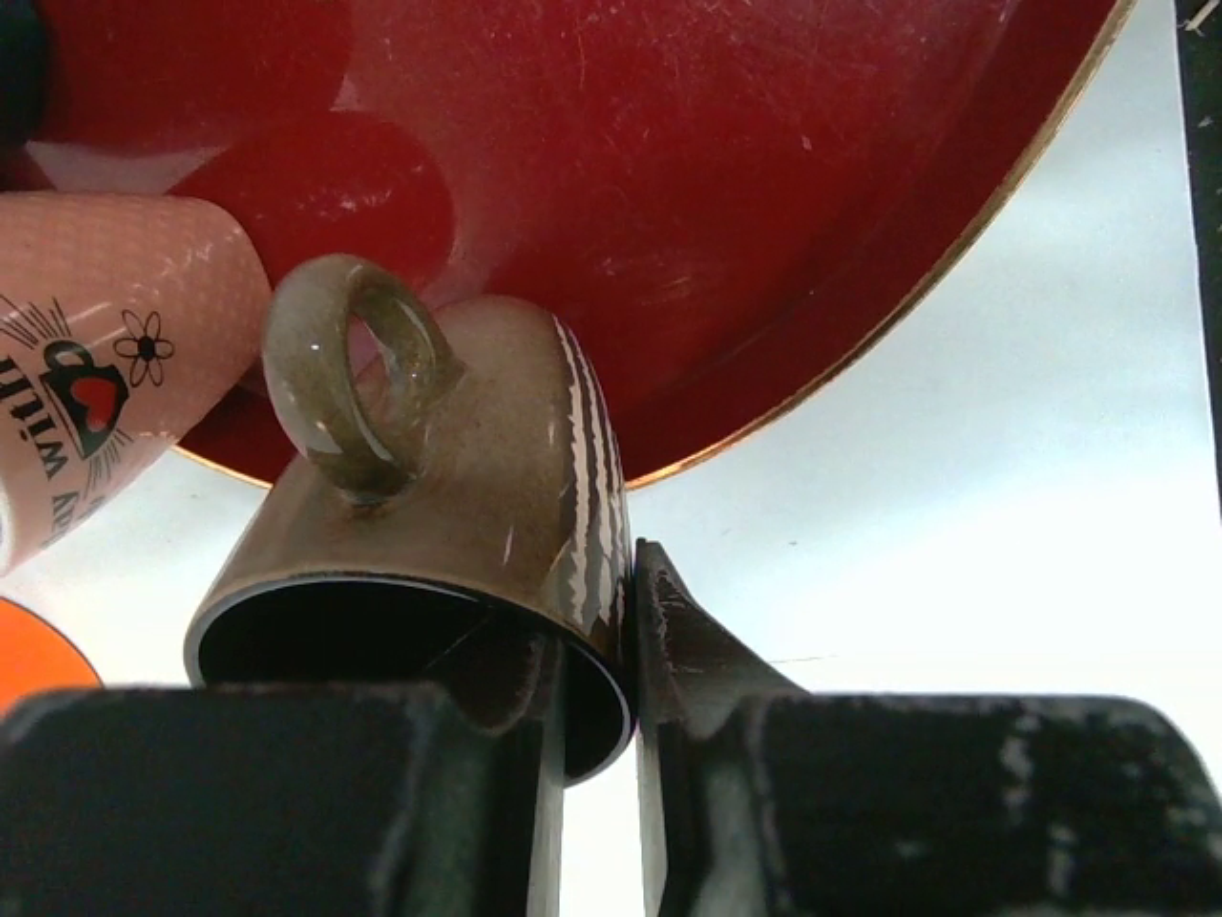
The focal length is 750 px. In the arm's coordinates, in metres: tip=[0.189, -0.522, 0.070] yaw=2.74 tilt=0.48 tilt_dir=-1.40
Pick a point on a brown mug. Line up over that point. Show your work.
Brown mug: pixel (449, 478)
Going straight down, the gripper lands at: (639, 492)
Error right in the picture ≈ -0.013 m
Error up in the picture ≈ 0.034 m
Picture right, in the arm's axes = (cos(yaw), sin(yaw)) = (cos(2.74), sin(2.74)) = (-0.920, 0.391)
Picture up, in the arm's axes = (-sin(yaw), cos(yaw)) = (-0.391, -0.920)
Move = error right * picture right + error up * picture up = -0.013 * (-0.920, 0.391) + 0.034 * (-0.391, -0.920) = (-0.001, -0.036) m
Target = tip + move = (0.189, -0.522) + (-0.001, -0.036) = (0.188, -0.558) m
Distance to move = sqrt((-0.001)^2 + (-0.036)^2) = 0.036 m
Lined up already (within 0.02 m)? 0.036 >= 0.02, so no
